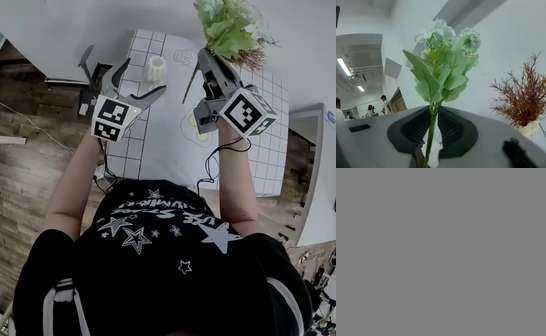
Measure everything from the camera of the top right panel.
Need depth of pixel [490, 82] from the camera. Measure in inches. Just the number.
15.0
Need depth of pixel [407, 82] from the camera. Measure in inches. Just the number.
26.4
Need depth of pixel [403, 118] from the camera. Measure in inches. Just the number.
2.6
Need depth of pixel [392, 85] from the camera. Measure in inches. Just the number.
58.0
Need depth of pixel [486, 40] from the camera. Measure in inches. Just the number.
12.5
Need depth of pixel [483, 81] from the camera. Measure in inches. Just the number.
16.0
